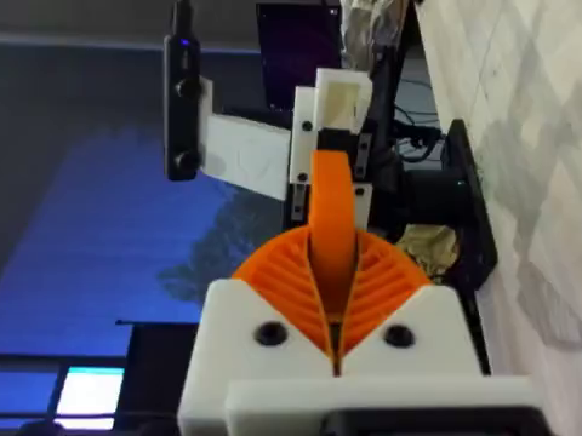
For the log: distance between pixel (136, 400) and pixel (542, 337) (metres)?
1.81
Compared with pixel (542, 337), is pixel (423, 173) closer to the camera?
no
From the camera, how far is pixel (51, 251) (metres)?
2.53
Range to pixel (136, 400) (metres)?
1.82
